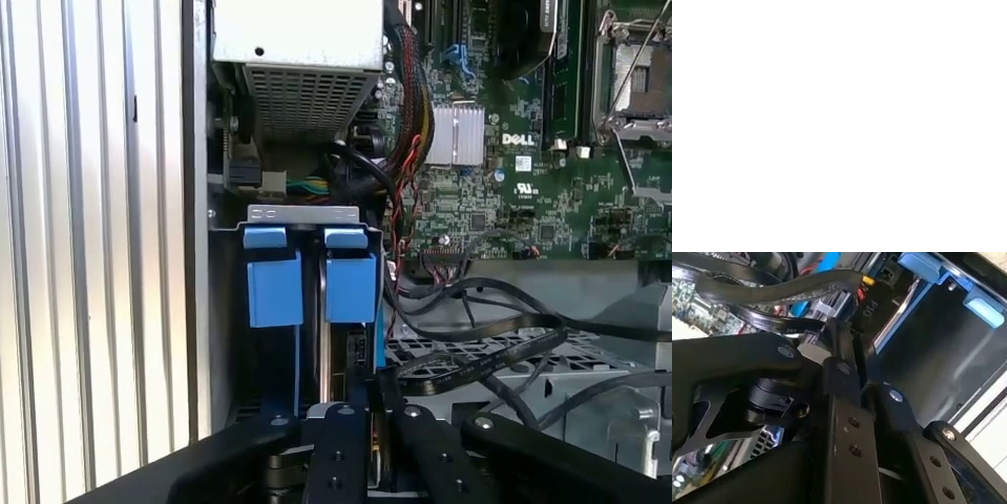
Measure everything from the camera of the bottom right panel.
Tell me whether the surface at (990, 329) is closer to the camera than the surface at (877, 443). Nope
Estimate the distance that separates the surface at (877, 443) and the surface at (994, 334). 10.0 cm
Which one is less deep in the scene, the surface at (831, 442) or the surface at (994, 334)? The surface at (831, 442)
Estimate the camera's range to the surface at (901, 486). 9.4 cm
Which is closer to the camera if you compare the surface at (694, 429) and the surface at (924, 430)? The surface at (694, 429)
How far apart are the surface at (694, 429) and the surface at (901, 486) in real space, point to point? 5.2 cm
